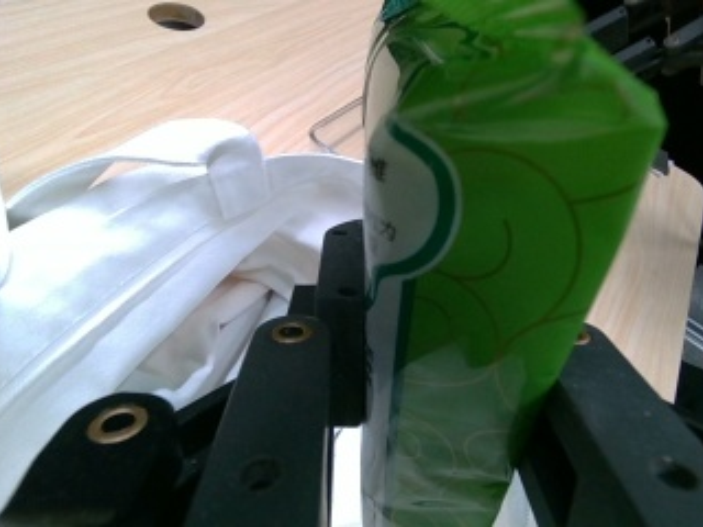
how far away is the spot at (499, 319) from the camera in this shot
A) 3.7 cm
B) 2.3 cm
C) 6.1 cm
C
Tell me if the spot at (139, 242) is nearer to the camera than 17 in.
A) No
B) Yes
B
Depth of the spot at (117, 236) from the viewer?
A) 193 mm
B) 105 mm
A
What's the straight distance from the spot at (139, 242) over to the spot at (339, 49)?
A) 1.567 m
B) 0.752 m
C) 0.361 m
C
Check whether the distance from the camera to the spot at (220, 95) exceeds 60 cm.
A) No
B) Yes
A
